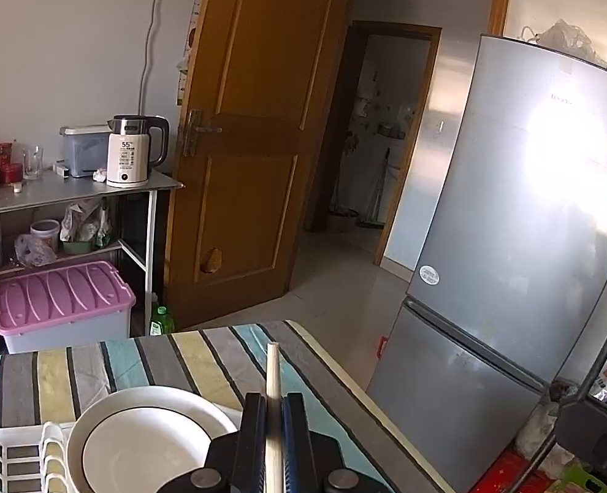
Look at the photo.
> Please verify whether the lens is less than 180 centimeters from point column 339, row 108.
no
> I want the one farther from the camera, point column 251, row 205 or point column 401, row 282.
point column 401, row 282
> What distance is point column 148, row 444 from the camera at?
29 centimeters
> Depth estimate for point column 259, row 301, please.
205 centimeters
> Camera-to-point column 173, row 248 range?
150 centimeters
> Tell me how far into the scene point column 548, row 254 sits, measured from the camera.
75 centimeters
